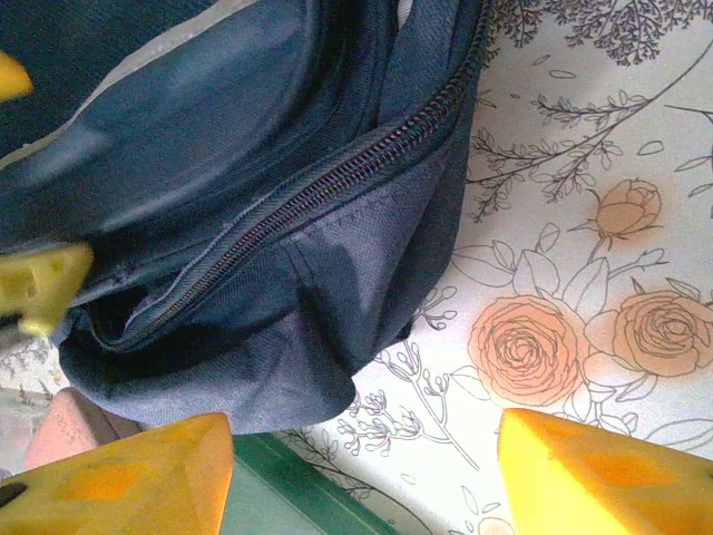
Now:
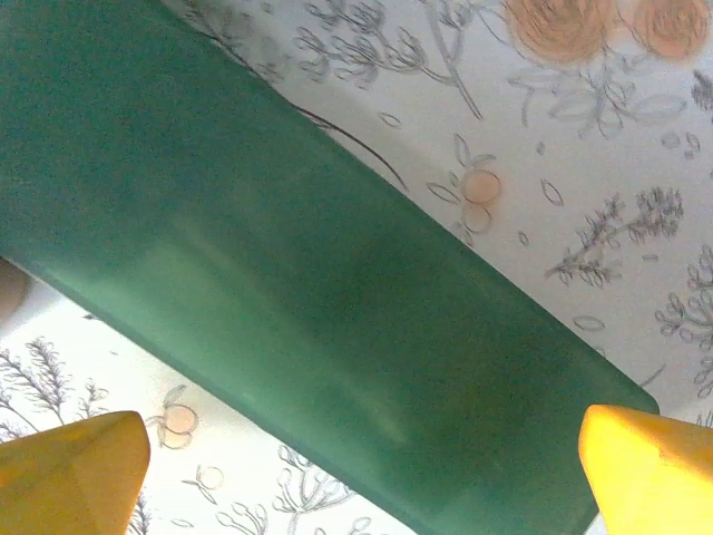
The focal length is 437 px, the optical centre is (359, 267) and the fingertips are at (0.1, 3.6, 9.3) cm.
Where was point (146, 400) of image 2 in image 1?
out of view
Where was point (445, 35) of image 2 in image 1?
[431, 403]
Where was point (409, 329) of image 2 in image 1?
out of view
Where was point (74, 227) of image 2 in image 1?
out of view
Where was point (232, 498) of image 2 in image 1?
out of view
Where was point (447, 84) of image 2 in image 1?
[443, 443]
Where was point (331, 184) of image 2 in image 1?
out of view
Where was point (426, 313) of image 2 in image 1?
out of view
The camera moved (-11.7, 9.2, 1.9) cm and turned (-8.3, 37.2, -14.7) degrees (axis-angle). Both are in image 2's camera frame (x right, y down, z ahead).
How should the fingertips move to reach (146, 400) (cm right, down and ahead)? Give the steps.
Same point in image 1: out of view, so can't triangulate
Estimated depth ≈ 12.3 cm
Right of the camera = (x − centre x) × depth ÷ focal length = (146 − 359) × 12.3 ÷ 437 = -6.0 cm
Down from the camera = (y − centre y) × depth ÷ focal length = (400 − 267) × 12.3 ÷ 437 = 3.7 cm
From the fingertips = (right, down, depth) − fingertips = (-6.0, 3.7, 12.3) − (0.1, 3.6, 9.3) = (-6.1, 0.1, 3.0) cm
Would the fingertips close on that exact spot? no
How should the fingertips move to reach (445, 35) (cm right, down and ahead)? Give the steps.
Same point in image 1: (431, 403)
Lens distortion: small
Corrected for the turn = (431, 403) rotated by (8.3, -37.2, 14.7) degrees = (99, 323)
Shift in x = 99 − 445 = -346 px
Pixels from centre = 99 − 359 = -260 px
Depth = (focal length × move right − pixels from centre × move ahead) ÷ shift = (437 × (-11.7) − (-260) × 1.9) ÷ (-346) = (-5112.9 − (-494)) ÷ (-346) = -4618.9 ÷ (-346) = 13.3 cm
Right of the camera = (x − centre x) × depth ÷ focal length = (445 − 359) × 13.3 ÷ 437 = 2.6 cm
Down from the camera = (y − centre y) × depth ÷ focal length = (35 − 267) × 13.3 ÷ 437 = -7.1 cm
From the fingertips = (right, down, depth) − fingertips = (2.6, -7.1, 13.3) − (0.1, 3.6, 9.3) = (2.5, -10.7, 4.0) cm
Would the fingertips close on that exact spot? no
